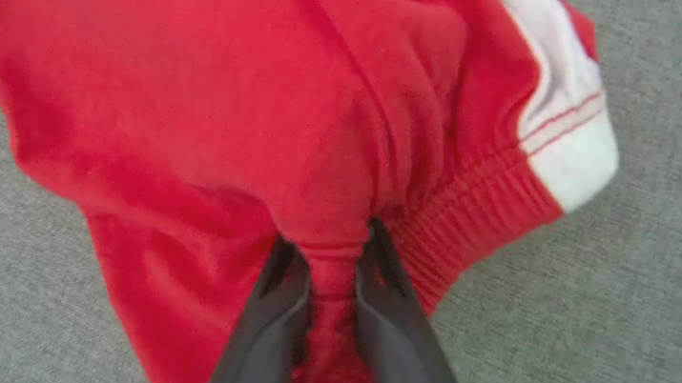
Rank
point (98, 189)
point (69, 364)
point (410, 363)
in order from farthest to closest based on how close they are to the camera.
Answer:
1. point (69, 364)
2. point (98, 189)
3. point (410, 363)

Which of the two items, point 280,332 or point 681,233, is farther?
point 681,233

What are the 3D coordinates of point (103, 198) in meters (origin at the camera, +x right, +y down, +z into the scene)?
(-0.070, 0.002, 0.136)

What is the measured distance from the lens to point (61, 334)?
0.162m

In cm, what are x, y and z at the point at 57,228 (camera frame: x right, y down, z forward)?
(-10.1, 1.3, 16.5)

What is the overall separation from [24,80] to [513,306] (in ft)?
0.561

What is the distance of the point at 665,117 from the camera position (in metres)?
0.147

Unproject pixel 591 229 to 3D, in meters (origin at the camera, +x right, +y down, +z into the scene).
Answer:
(0.076, 0.011, 0.144)

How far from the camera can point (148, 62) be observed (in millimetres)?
124

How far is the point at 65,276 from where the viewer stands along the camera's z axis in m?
0.163

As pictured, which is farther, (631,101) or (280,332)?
(631,101)

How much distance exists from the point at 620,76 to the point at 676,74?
0.018 meters

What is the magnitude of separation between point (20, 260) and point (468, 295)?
0.510 feet

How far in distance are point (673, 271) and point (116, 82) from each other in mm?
173

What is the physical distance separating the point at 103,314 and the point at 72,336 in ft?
0.046

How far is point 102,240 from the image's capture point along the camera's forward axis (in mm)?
141

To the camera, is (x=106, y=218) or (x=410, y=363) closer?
(x=410, y=363)

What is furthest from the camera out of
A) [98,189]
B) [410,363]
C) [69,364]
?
[69,364]

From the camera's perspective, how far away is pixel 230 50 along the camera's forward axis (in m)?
0.112

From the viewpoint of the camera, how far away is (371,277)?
0.082 meters

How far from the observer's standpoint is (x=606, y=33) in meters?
0.155

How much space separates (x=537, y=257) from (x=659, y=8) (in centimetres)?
9.6

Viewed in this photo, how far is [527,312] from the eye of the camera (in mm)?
144
